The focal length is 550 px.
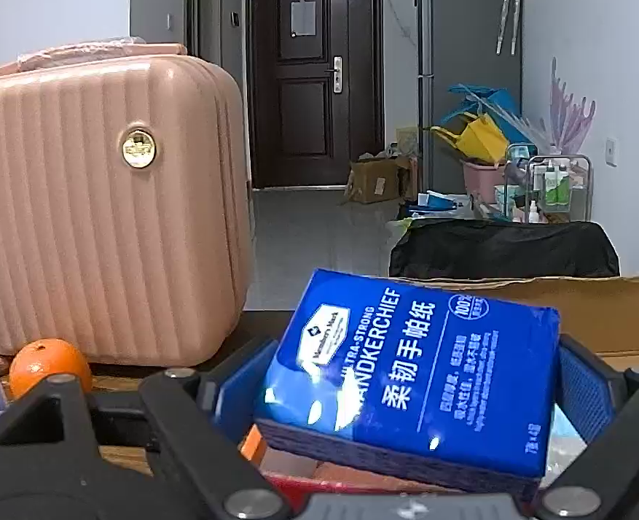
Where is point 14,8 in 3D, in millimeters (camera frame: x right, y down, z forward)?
(-1679, -1243, 2333)

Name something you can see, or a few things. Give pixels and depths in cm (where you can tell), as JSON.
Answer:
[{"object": "orange", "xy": [50, 365]}, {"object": "pink hard case", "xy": [68, 219], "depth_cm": 36.7}]

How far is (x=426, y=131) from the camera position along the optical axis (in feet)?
9.288

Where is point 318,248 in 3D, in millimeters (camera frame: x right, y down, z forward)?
(-9, -68, 3214)

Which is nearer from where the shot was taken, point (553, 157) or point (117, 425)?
point (117, 425)

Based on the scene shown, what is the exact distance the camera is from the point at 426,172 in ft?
9.727

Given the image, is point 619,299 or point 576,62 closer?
point 619,299

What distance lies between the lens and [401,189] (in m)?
4.152

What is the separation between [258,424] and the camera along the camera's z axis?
0.128 m

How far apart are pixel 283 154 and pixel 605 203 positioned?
3354 millimetres

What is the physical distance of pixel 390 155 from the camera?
4256mm

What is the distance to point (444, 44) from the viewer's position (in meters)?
2.649

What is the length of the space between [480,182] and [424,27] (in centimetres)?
89.5

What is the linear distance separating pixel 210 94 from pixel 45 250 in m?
0.171

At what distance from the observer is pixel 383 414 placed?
4.75 inches

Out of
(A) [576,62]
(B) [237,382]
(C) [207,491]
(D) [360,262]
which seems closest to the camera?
(C) [207,491]

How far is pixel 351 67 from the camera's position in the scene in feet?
14.435

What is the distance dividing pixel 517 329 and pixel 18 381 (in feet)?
1.090
